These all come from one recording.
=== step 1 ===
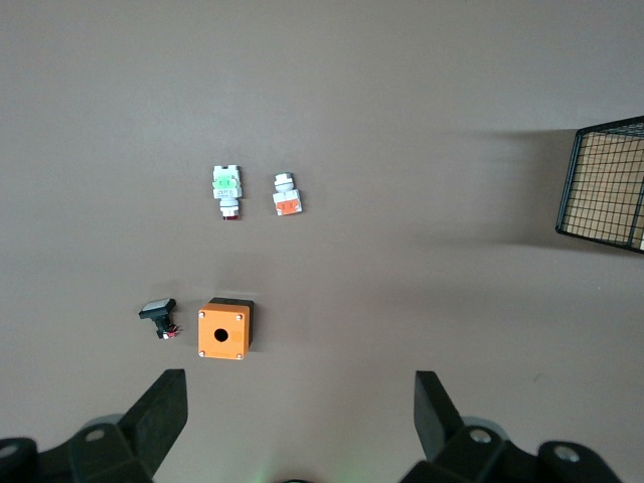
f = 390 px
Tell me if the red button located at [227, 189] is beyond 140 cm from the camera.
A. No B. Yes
A. No
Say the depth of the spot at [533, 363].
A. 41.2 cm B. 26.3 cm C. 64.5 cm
C. 64.5 cm
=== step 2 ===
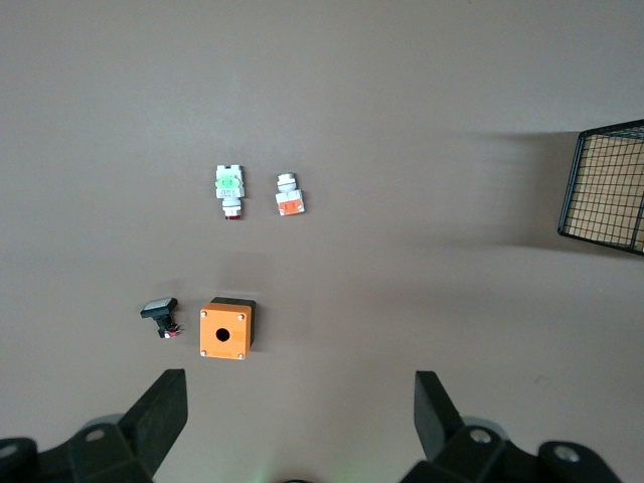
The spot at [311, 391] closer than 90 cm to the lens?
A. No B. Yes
B. Yes
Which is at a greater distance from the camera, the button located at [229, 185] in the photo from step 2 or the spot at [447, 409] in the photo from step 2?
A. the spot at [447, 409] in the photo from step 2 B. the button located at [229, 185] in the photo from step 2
B. the button located at [229, 185] in the photo from step 2
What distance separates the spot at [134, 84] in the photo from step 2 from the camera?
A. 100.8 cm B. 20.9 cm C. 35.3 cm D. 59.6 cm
D. 59.6 cm
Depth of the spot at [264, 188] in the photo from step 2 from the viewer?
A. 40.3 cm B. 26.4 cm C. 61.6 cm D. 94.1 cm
C. 61.6 cm
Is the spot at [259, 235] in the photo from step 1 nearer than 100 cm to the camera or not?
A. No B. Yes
B. Yes
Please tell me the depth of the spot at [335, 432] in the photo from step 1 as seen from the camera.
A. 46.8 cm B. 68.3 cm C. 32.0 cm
B. 68.3 cm
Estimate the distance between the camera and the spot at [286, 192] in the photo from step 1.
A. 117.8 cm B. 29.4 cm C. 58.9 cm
C. 58.9 cm
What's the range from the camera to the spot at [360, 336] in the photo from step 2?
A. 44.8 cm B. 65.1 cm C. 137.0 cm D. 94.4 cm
B. 65.1 cm
